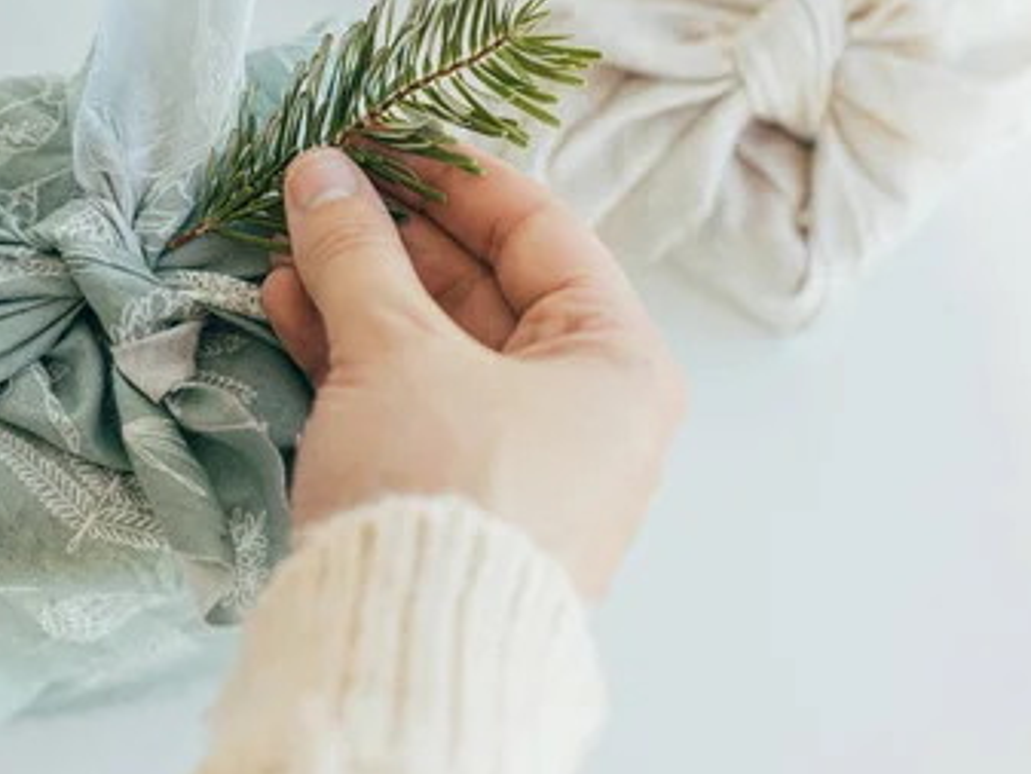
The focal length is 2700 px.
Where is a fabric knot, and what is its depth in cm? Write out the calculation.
Position in the image: (139, 289)
Endpoints: (50, 218), (194, 338)
Apparent span = √((194 - 50)² + (338 - 218)²) = 187 px
True span ≈ 4.3 cm
Depth = focal length × true span / apparent span = 2700 × 4.3 / 187 = 62.1 cm
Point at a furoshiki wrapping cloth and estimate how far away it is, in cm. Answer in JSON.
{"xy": [53, 359], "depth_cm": 63.9}
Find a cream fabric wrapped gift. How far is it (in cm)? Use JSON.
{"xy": [809, 102], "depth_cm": 75.4}
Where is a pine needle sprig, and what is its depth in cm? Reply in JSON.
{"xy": [399, 96], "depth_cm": 62.1}
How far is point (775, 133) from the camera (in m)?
0.773
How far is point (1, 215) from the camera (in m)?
0.648
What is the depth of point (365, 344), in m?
0.593
